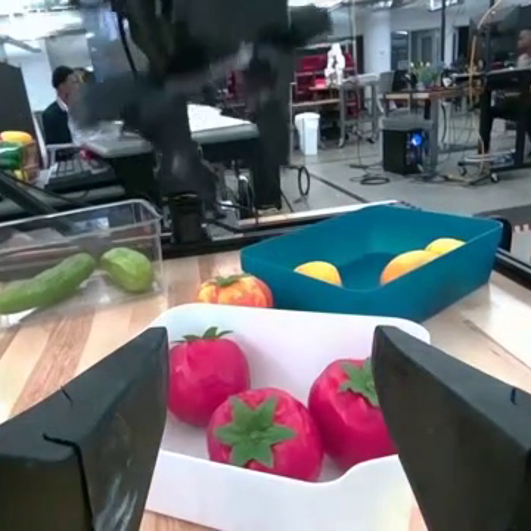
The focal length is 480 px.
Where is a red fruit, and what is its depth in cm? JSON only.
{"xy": [261, 427], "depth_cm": 27.2}
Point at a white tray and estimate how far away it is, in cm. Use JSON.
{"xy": [232, 499], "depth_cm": 25.3}
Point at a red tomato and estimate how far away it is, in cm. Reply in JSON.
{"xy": [344, 398], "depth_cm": 28.6}
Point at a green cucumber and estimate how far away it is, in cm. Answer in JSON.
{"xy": [46, 289], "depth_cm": 58.0}
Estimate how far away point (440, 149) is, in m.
4.370
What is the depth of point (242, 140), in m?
1.284
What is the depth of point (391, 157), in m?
4.341
